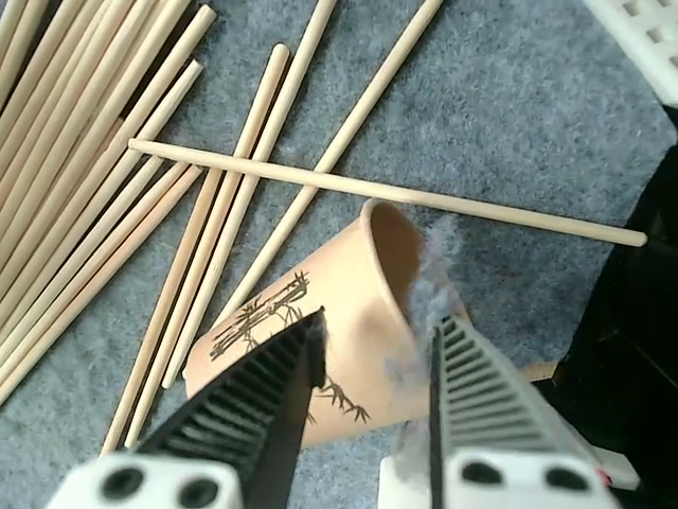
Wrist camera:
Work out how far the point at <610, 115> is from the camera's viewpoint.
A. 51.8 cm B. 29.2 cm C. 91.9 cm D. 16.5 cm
D. 16.5 cm

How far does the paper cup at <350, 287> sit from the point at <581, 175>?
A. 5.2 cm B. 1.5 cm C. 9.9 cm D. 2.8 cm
C. 9.9 cm

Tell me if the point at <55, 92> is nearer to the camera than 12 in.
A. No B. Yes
B. Yes

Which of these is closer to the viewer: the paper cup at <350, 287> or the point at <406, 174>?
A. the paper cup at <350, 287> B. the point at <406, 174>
A. the paper cup at <350, 287>

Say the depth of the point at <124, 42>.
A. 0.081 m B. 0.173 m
B. 0.173 m

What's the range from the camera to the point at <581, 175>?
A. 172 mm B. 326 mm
A. 172 mm

